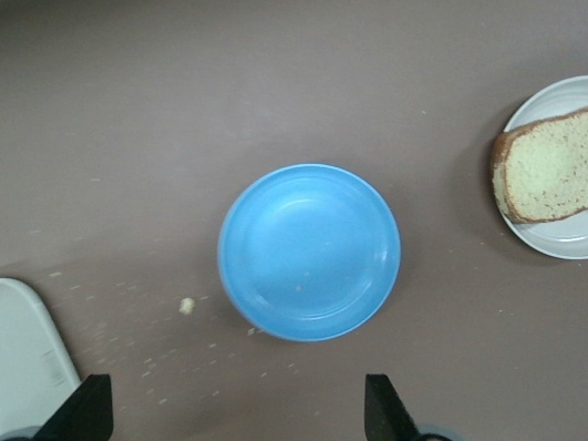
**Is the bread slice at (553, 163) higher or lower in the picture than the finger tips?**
Higher.

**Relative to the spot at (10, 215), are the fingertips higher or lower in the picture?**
Lower.

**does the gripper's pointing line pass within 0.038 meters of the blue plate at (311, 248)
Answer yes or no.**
No.

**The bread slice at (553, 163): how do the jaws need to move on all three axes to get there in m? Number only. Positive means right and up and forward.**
[0.315, 0.097, 0.301]

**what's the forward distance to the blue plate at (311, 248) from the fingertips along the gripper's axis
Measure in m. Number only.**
0.327

